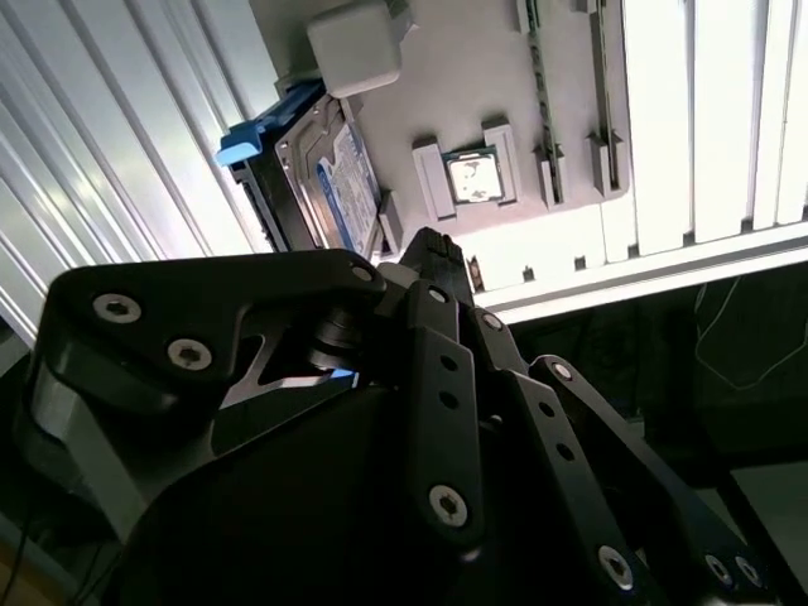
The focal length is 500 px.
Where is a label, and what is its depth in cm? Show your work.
Position in the image: (346, 179)
Endpoints: (334, 144), (370, 244)
Size in pixels = √((370 - 334)² + (244 - 144)²) = 106 px
Physical size ≈ 6.0 cm
Depth = focal length × physical size / size in pixels = 500 × 6.0 / 106 = 28.3 cm
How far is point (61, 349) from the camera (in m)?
0.068
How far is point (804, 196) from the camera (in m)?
0.348
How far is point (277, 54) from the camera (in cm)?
31.1
